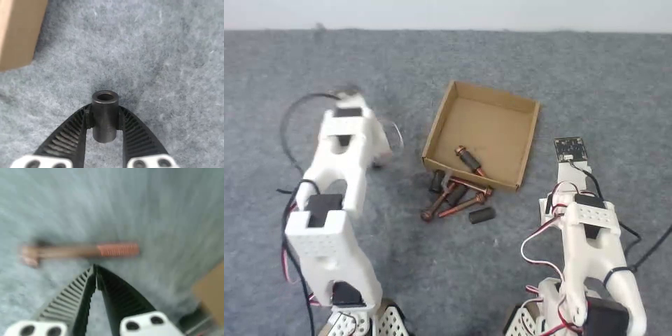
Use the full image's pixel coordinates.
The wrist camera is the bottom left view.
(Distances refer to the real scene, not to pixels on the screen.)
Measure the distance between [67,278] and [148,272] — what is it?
70 mm

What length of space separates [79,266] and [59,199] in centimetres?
5.4

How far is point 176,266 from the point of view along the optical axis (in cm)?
13.2

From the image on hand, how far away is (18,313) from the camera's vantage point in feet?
0.509

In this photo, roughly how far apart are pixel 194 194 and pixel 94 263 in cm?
9.0

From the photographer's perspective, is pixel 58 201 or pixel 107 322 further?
pixel 107 322

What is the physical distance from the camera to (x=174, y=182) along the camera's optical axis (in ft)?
0.357

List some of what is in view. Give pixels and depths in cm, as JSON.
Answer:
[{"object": "lone bolt", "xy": [80, 251], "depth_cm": 12.3}]

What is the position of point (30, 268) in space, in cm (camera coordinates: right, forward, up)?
(-7.1, 13.7, -1.3)

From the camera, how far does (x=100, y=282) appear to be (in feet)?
0.374

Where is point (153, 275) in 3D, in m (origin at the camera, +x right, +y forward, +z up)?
(0.036, 0.136, -0.019)

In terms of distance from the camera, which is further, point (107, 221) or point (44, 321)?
point (107, 221)

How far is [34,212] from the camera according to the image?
119mm

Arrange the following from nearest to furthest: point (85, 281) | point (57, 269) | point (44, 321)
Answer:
point (44, 321) → point (85, 281) → point (57, 269)

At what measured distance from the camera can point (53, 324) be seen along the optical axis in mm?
73

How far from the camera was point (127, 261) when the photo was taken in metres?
0.131

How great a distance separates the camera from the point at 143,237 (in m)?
0.125

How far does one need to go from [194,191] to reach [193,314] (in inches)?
4.03
